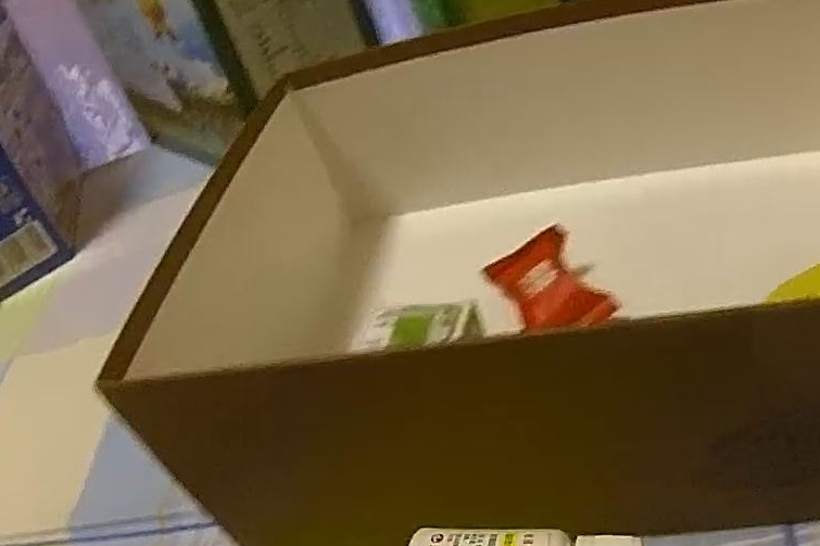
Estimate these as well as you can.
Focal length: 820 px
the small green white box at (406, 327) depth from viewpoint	384 mm
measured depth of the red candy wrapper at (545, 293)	389 mm
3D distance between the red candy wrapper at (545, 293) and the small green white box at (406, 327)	68 mm
